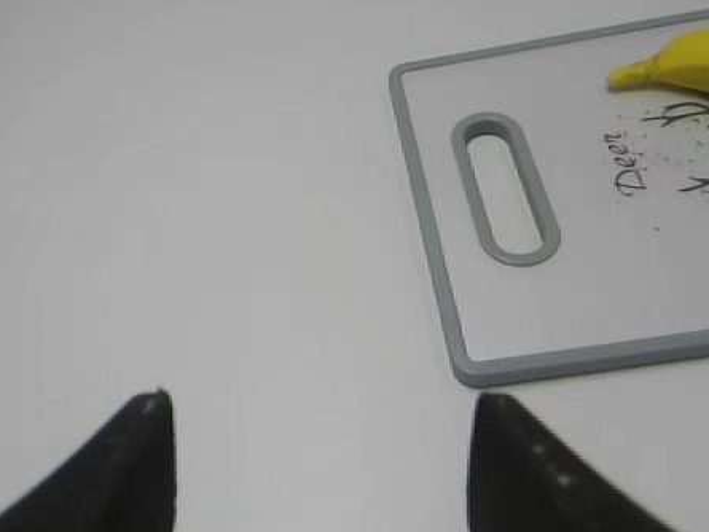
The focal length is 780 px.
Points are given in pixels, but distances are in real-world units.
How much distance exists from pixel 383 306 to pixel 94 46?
0.314 meters

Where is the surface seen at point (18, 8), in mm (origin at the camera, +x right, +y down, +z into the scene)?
(-262, -201, 594)

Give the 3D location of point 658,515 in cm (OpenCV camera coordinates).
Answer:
(11.9, 9.8, 32.2)

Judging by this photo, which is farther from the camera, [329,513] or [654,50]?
[654,50]

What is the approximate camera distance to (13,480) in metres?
0.355

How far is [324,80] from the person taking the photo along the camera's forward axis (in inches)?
19.75

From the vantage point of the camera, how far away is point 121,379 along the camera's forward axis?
38.1 cm

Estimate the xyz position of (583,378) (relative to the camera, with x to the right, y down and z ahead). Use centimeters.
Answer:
(10.3, 5.0, 36.2)

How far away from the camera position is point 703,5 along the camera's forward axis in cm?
50.3

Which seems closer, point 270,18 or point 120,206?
point 120,206

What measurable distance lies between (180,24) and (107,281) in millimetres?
229

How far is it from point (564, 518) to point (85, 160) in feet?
1.475

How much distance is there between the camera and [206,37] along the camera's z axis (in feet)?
1.784

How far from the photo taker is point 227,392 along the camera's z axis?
1.219 ft

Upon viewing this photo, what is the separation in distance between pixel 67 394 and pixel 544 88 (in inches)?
12.45

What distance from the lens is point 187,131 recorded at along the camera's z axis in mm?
487

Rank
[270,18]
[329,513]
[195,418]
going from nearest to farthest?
[329,513] → [195,418] → [270,18]

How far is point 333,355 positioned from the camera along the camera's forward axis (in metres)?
0.378

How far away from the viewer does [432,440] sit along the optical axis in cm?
34.8

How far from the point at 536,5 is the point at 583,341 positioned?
259mm

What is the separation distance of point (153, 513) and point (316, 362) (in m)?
0.271

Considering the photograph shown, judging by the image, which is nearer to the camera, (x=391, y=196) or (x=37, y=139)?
(x=391, y=196)

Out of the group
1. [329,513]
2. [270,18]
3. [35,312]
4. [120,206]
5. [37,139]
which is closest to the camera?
[329,513]
